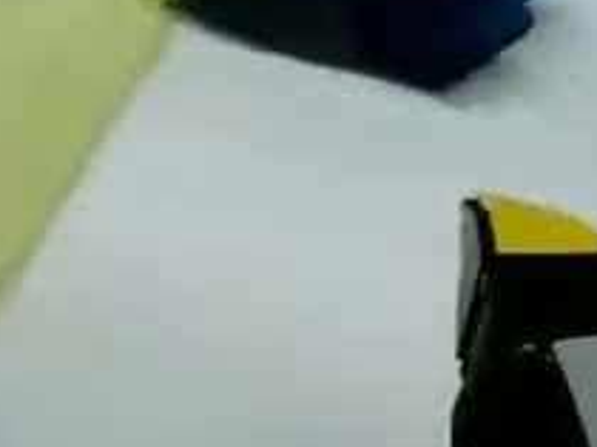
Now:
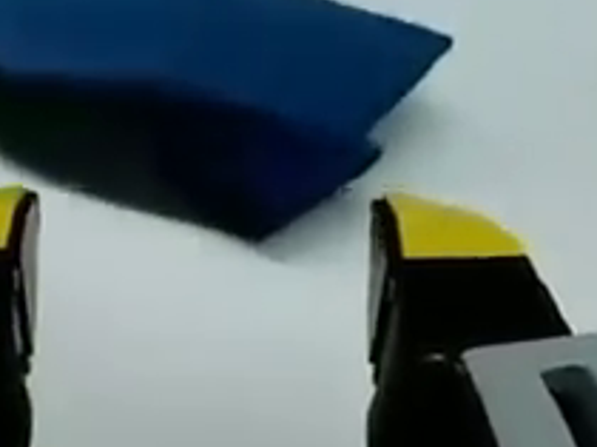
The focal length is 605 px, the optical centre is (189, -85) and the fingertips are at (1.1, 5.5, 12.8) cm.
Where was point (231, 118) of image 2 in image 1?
out of view
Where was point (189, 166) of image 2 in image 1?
[381, 36]
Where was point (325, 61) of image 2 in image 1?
out of view
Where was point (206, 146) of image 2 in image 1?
[395, 19]
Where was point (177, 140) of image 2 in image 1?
[371, 15]
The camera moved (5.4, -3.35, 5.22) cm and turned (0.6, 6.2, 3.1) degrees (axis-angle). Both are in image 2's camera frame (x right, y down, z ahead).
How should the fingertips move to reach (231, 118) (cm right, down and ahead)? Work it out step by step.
In image 1: out of view, so can't triangulate
Estimated depth ≈ 17.8 cm
Right of the camera ≈ 1.3 cm
Down from the camera ≈ 6.2 cm
From the fingertips = (right, down, depth) - fingertips = (1.3, 6.2, 17.8) - (1.1, 5.5, 12.8) = (0.2, 0.7, 5.0) cm
Would the fingertips close on that exact spot? no
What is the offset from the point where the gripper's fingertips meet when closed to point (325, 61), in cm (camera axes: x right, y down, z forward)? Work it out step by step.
In image 1: out of view, so can't triangulate
Estimated depth ≈ 20.1 cm
Right of the camera ≈ 4.7 cm
Down from the camera ≈ 5.0 cm
From the fingertips = (right, down, depth) - fingertips = (4.7, 5.0, 20.1) - (1.1, 5.5, 12.8) = (3.6, -0.5, 7.3) cm
Would the fingertips close on that exact spot? no
